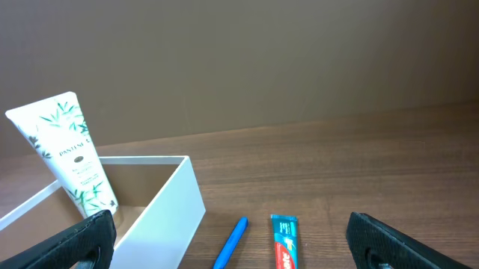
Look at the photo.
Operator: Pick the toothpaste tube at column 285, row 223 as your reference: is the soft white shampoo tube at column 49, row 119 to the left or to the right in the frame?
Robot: Left.
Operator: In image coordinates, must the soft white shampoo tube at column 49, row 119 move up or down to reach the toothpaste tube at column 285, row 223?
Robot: Down.
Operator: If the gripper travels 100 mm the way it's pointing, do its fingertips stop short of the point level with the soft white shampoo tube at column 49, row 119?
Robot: Yes.
